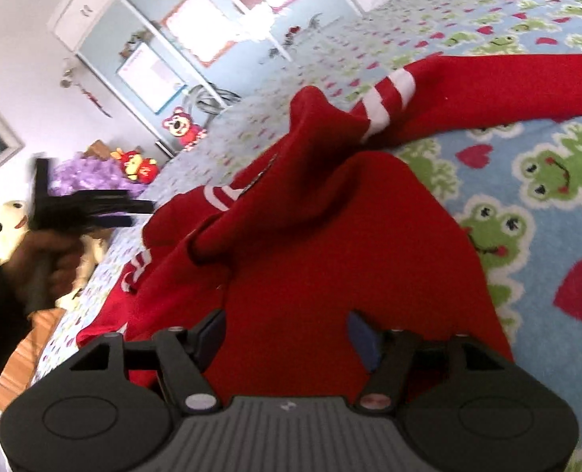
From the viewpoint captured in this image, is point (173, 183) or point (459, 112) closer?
point (459, 112)

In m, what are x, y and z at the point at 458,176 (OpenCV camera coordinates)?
(0.117, -0.043, 0.182)

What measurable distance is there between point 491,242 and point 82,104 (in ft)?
8.867

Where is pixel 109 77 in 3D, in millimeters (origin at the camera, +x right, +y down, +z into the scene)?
(-1669, -1479, 2079)

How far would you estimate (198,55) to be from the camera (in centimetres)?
203.8

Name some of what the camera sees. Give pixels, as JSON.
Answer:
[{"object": "red garment", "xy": [321, 240]}, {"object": "bright window", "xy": [217, 22]}, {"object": "cream plush", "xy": [11, 221]}]

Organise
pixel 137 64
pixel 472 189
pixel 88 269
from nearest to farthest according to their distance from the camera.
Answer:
1. pixel 472 189
2. pixel 88 269
3. pixel 137 64

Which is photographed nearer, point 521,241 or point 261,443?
point 261,443

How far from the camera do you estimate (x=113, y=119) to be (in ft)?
6.777

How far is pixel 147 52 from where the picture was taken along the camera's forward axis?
1971mm

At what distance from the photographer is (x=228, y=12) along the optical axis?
179.1cm

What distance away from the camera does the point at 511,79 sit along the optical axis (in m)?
0.181

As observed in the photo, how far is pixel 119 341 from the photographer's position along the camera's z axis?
0.251 feet

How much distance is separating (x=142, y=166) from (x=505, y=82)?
1.949m

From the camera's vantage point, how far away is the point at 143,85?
2.165 m

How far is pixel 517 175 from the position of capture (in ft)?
0.481

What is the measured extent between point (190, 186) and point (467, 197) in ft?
2.379

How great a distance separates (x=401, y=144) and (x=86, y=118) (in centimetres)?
249.2
